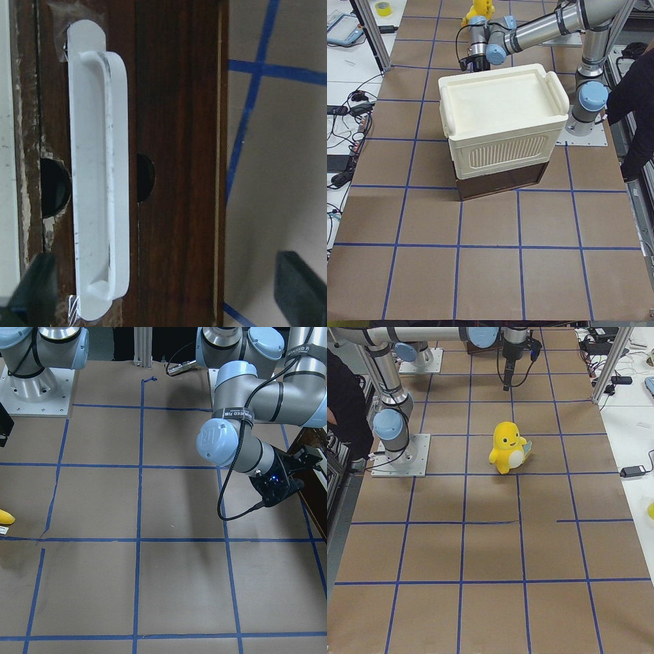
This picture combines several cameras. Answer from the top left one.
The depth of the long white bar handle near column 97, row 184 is 0.25 m.
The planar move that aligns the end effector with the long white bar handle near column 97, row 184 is 0.04 m to the left and 0.01 m up.
